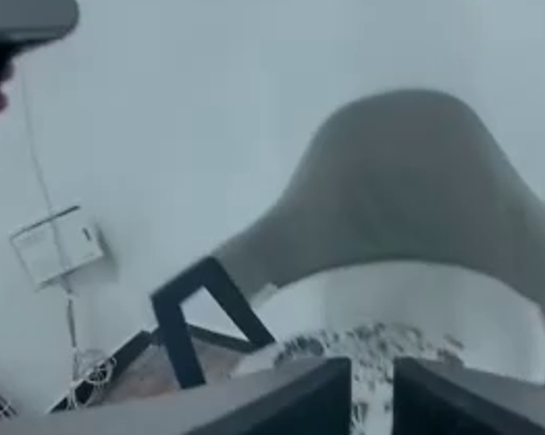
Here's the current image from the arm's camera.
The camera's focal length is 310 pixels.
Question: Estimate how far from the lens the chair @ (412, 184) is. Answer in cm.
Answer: 45.5 centimetres.

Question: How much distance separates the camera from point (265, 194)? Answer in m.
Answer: 0.805 metres.

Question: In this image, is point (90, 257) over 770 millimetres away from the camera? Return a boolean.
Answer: True

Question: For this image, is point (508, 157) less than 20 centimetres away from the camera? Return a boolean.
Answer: False

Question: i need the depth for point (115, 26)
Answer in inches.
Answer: 36.1 inches.

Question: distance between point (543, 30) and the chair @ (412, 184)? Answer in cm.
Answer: 34.4 centimetres.

